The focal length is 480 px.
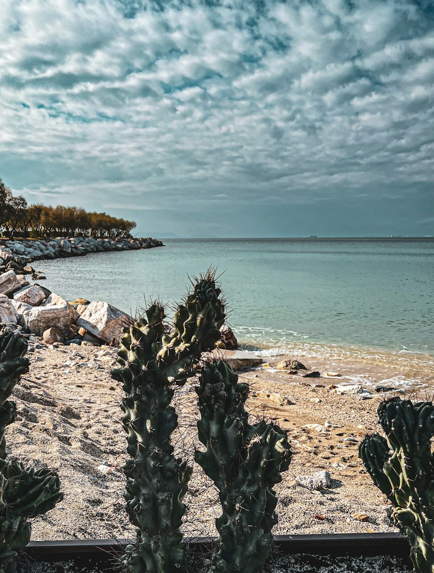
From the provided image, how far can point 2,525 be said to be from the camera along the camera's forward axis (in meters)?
2.38

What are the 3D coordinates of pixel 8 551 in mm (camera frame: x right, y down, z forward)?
(-1048, 1331, 2386)

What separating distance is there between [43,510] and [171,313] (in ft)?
38.2

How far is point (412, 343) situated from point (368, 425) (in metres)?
8.73

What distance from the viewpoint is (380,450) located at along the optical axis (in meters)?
2.54

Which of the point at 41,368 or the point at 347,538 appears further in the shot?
the point at 41,368

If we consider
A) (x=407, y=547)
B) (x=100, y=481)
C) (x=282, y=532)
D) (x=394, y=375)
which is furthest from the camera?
(x=394, y=375)

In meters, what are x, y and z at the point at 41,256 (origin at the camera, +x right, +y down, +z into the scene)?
(-22.08, -3.72, 59.11)

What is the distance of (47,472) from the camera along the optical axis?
2861mm

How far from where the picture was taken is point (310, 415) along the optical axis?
8293 mm

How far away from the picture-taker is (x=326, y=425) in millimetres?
7719

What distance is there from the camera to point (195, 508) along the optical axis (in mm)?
4104

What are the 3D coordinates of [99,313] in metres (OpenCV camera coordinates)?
(-3.44, 0.80, 13.90)

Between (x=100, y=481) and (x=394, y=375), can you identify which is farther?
(x=394, y=375)

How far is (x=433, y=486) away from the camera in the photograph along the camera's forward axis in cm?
220

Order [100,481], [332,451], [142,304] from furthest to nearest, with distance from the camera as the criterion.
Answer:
[142,304]
[332,451]
[100,481]

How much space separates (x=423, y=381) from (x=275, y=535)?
9.64 meters

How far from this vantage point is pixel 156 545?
2405 mm

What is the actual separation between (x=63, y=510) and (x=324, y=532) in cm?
211

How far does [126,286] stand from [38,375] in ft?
72.2

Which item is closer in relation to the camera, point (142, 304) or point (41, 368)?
point (41, 368)

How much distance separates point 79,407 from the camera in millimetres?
7055

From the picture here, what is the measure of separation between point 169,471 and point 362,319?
1892cm
